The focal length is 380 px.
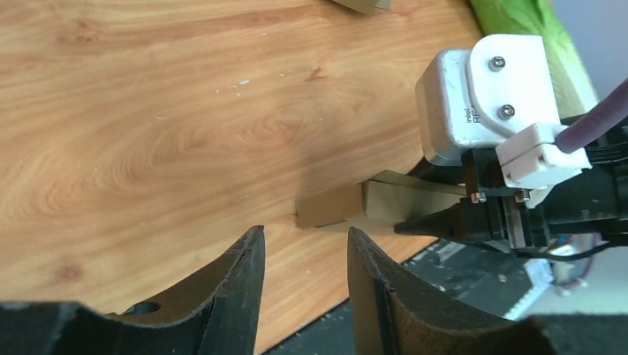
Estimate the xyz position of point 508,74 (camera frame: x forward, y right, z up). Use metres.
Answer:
(0.149, 0.075, 0.040)

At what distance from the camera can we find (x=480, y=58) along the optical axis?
0.15m

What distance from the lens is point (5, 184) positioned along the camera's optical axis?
0.24 meters

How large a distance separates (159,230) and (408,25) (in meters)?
0.36

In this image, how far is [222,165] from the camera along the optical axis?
0.31 m

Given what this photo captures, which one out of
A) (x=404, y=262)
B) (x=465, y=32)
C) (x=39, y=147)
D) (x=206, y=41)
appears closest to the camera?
(x=39, y=147)

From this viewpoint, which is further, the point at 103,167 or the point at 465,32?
the point at 465,32

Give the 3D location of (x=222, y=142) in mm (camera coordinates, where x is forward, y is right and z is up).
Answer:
(312, -75, 28)

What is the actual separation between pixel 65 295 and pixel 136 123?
12.7cm

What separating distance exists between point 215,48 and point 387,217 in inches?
7.94

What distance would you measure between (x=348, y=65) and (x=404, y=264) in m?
0.21

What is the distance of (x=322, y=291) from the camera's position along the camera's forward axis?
0.33 metres

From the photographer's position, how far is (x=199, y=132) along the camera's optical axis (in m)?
0.30

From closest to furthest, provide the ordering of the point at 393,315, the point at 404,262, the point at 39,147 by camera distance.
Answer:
the point at 393,315
the point at 39,147
the point at 404,262

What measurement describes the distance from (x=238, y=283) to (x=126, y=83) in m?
0.25

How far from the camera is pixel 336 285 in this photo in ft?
1.11

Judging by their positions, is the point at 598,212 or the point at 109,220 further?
the point at 109,220

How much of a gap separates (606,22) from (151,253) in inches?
29.94

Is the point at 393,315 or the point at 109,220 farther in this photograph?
the point at 109,220

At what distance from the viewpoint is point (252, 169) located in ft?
1.05

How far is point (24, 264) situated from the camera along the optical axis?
0.762ft

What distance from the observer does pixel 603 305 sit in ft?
1.78

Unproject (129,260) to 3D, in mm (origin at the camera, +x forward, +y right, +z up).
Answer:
(262, -129, -58)
